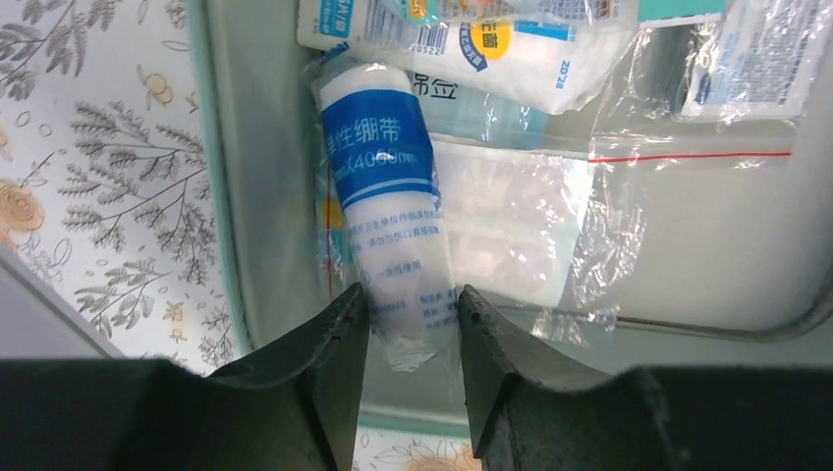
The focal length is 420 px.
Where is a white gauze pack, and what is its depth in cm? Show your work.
Position in the image: (542, 64)
Endpoints: (298, 40), (610, 71)
Size in pixels = √((610 - 298)² + (71 - 40)²) = 314 px
Real size ≈ 10.5 cm
Distance = focal length · real size / size in pixels = 420 · 10.5 / 314 = 14.0 cm
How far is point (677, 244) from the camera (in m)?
0.189
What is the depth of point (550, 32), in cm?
13.2
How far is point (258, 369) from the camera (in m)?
0.073
